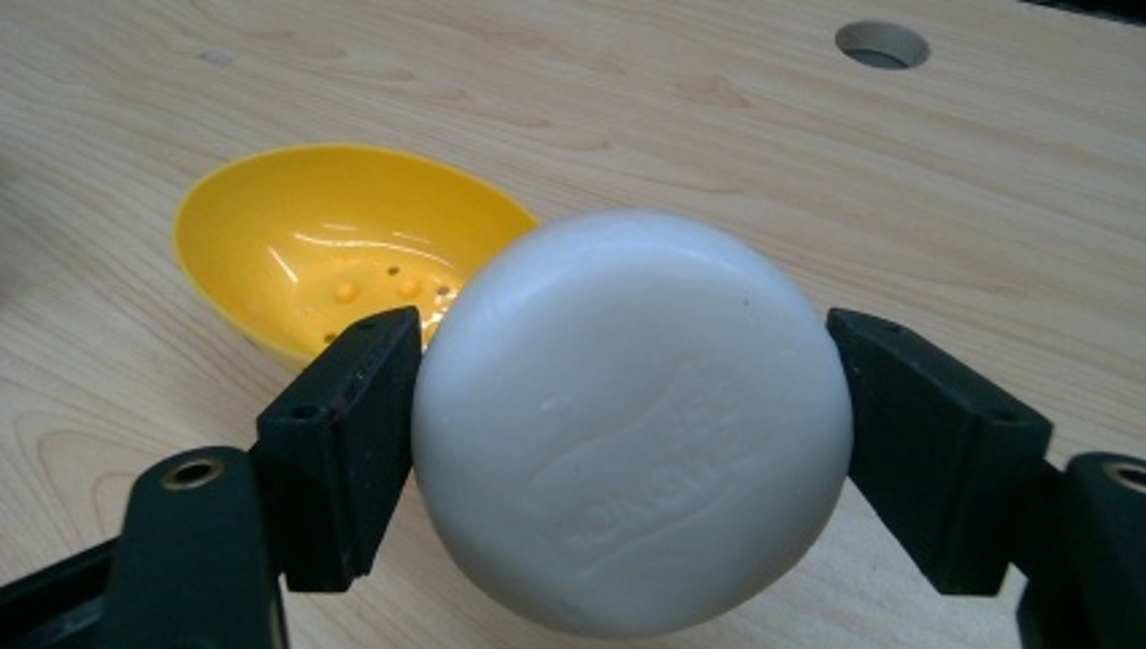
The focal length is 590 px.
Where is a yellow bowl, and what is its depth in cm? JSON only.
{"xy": [331, 233], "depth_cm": 20.2}
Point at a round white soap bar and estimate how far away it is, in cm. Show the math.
Location: (633, 404)
Endpoints: (447, 544), (807, 304)
Size in pixels = √((807 - 447)² + (544 - 304)²) = 433 px
Physical size ≈ 6.0 cm
Depth = focal length · physical size / size in pixels = 590 · 6.0 / 433 = 8.2 cm
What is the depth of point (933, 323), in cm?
21.5
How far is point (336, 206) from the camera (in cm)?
20.0
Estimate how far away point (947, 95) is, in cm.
29.5
